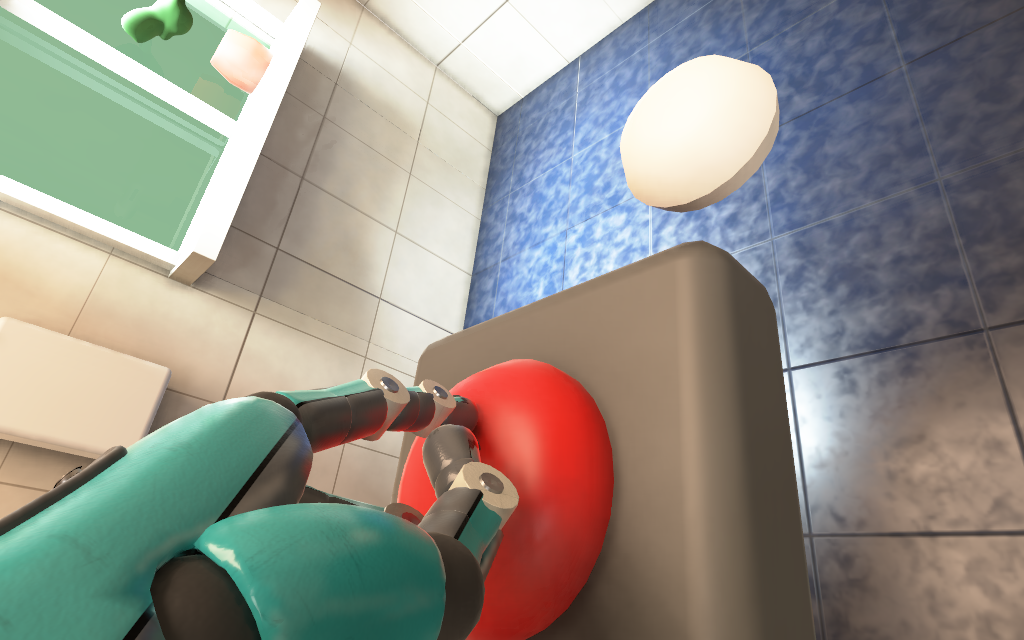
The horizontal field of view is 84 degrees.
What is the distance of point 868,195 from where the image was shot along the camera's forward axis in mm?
1100

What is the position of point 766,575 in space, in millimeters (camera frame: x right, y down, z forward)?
(47, 47, 104)

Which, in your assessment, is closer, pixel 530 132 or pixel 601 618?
pixel 601 618

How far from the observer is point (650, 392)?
4.91 inches

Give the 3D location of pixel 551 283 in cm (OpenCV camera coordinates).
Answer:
(11.8, -10.9, 170.4)

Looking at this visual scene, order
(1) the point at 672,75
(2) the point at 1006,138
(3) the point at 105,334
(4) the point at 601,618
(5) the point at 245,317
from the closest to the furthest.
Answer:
(4) the point at 601,618 → (1) the point at 672,75 → (2) the point at 1006,138 → (3) the point at 105,334 → (5) the point at 245,317

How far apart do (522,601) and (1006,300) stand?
107.6 centimetres

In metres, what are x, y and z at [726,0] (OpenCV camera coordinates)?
(0.617, -0.919, 1.637)

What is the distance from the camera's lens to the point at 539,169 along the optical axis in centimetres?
200.9

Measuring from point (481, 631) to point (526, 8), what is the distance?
2.184 meters

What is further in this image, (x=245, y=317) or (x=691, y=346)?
(x=245, y=317)

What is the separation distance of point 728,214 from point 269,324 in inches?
46.23

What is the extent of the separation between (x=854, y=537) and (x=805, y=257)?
1.746ft

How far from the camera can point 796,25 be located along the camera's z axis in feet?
4.611

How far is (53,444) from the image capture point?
3.409 ft

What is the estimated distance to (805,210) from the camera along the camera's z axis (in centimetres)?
118.5

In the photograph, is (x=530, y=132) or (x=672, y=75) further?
(x=530, y=132)

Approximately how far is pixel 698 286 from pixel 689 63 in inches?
2.12

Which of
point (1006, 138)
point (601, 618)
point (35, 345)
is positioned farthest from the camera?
point (35, 345)

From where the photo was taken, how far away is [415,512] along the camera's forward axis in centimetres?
10.8

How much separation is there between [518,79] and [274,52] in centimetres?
96.8

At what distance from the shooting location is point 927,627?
791mm

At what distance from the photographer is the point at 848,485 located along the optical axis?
0.929 m
